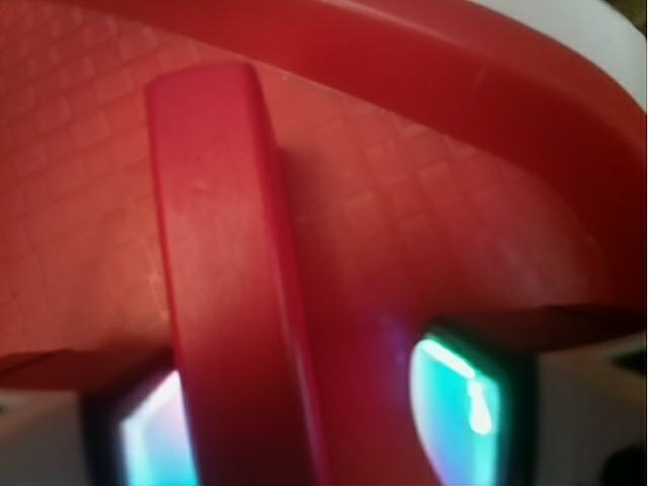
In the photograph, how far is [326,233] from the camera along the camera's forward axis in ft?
0.225

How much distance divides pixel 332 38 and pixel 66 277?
7.4 centimetres

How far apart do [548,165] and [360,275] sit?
0.044 metres

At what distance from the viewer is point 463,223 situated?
2.65 inches

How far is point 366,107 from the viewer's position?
0.070 metres

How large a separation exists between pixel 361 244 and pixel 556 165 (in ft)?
0.138

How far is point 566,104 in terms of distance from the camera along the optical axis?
5.4 cm

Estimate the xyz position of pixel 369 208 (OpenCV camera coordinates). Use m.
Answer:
(0.013, -0.008, 0.068)

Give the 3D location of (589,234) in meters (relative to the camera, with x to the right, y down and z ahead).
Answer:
(0.059, -0.003, 0.066)

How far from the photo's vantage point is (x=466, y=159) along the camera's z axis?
0.068m

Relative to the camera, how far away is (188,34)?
0.072 m

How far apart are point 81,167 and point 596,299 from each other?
115 millimetres

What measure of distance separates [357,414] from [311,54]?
7.3 cm

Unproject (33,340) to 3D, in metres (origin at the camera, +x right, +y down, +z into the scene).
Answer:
(-0.061, 0.021, 0.070)

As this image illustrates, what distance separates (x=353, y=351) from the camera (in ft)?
0.218

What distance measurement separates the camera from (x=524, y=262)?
0.066 metres

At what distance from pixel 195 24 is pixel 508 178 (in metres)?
0.075

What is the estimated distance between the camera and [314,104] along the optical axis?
0.071 meters
